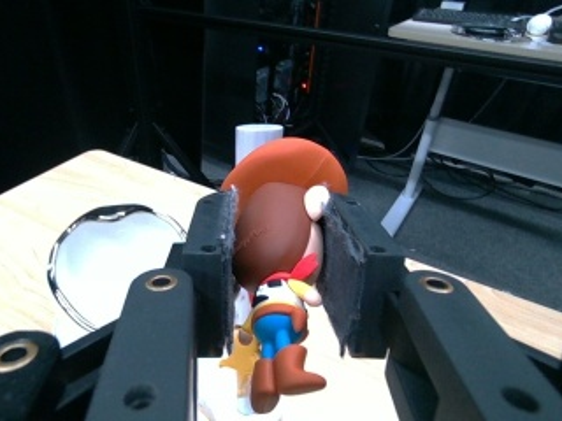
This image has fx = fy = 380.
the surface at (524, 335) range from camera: 405 mm
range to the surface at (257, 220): 103 mm
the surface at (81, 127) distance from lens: 1312 mm
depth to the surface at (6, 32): 973 mm
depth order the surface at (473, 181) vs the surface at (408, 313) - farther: The surface at (473, 181)
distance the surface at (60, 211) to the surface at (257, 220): 520 mm
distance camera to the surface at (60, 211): 521 mm
